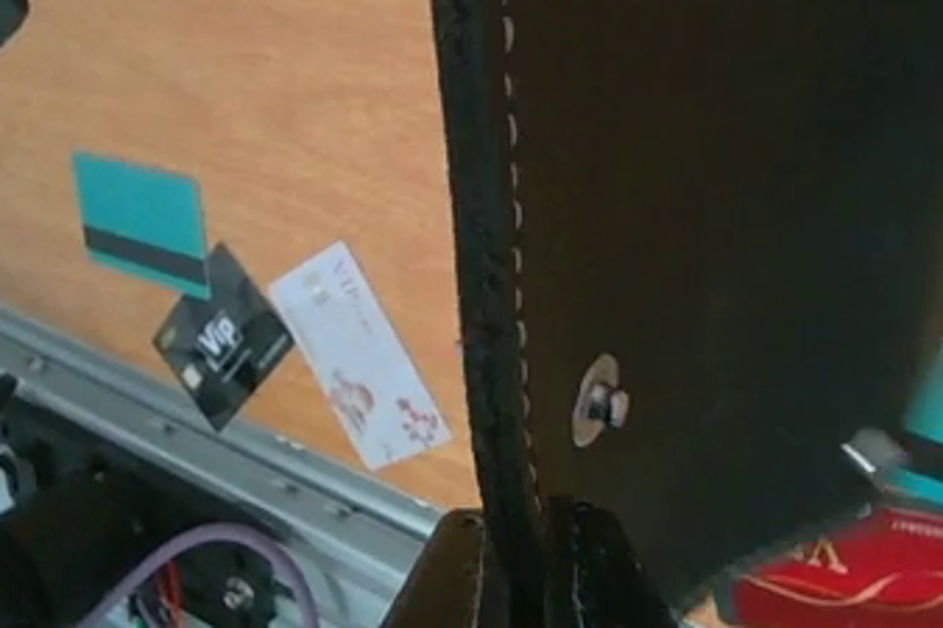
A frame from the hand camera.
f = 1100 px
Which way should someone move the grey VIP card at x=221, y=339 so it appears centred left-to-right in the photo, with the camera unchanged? right
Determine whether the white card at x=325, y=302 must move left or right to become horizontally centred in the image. right
